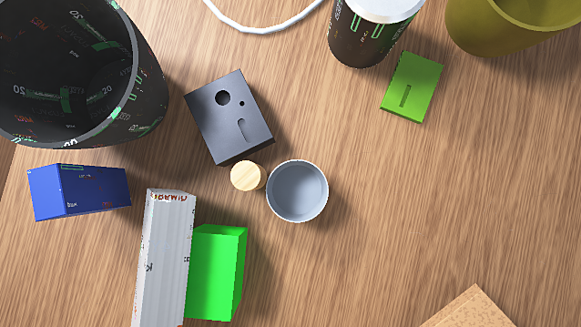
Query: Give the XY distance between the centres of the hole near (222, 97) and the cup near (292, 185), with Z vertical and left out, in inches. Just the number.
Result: 5
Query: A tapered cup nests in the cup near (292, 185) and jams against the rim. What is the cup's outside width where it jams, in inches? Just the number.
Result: 2
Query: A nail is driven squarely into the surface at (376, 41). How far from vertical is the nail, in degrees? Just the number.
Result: 90
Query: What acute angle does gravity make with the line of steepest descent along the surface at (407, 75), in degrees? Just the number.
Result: 90
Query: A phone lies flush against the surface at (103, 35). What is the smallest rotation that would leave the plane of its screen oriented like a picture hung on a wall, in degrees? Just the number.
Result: 13
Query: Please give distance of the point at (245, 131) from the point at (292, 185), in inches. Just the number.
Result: 3
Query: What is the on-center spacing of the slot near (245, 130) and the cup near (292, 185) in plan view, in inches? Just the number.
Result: 3
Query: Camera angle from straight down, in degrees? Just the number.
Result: 4
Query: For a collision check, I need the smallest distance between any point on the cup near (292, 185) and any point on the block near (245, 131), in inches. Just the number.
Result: 1
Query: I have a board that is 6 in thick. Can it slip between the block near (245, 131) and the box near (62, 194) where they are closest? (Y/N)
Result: N
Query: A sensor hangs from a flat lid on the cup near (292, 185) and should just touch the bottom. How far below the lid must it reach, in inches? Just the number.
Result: 2
